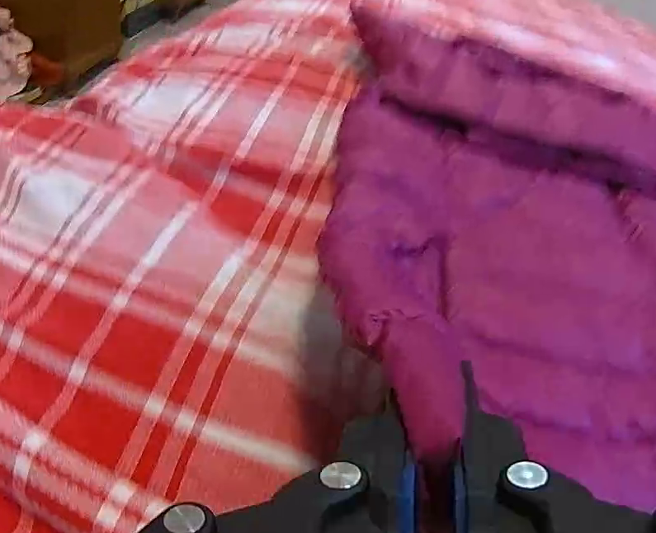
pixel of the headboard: no headboard in view
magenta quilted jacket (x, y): (587, 268)
